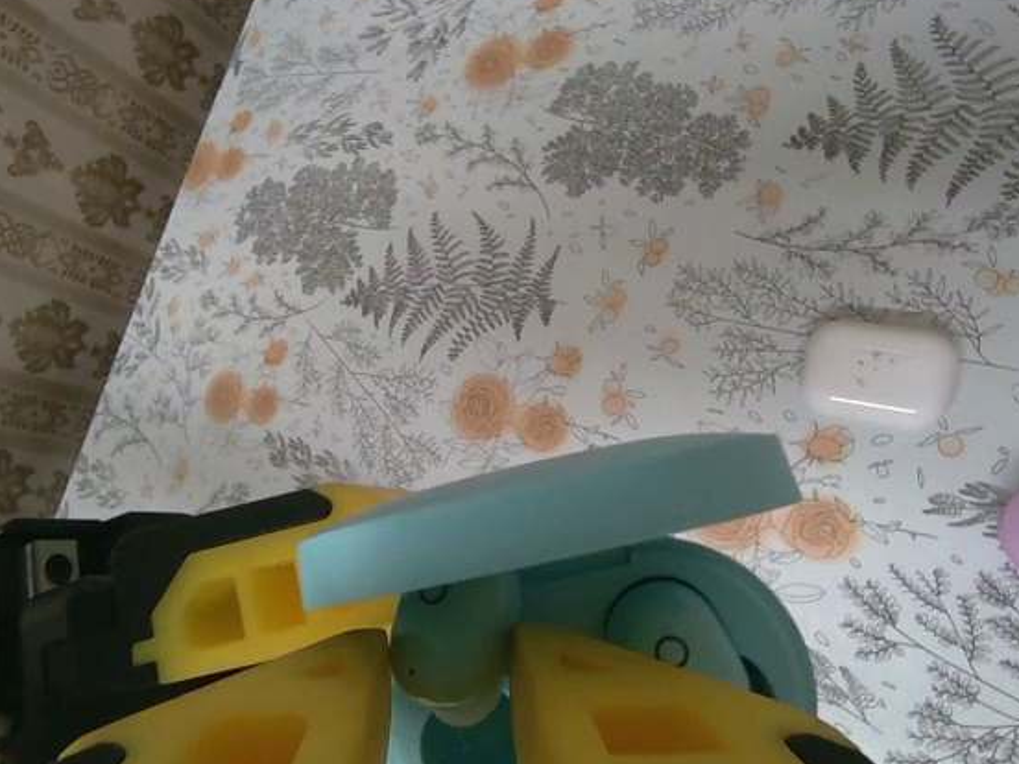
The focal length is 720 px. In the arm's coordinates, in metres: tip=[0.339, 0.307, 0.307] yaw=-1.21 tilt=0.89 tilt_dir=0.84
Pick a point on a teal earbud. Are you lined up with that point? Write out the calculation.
Teal earbud: at (440, 650)
Where the gripper would land, going straight down: (450, 659)
Gap right in the image ~ 0.001 m
Gap up in the image ~ 0.002 m
Image right, in the arm's axes = (cos(yaw), sin(yaw)) = (cos(-1.21), sin(-1.21)) = (0.353, -0.936)
Image up, in the arm's axes = (-sin(yaw), cos(yaw)) = (0.936, 0.353)
Move = gap right * image right + gap up * image up = 0.001 * (0.353, -0.936) + 0.002 * (0.936, 0.353) = (0.002, 0.000) m
Target = tip + move = (0.339, 0.307) + (0.002, 0.000) = (0.341, 0.307) m
Distance to move = sqrt(0.002**2 + 0.000**2) = 0.002 m
Lined up (within 0.02 m)? 0.002 < 0.02, so yes
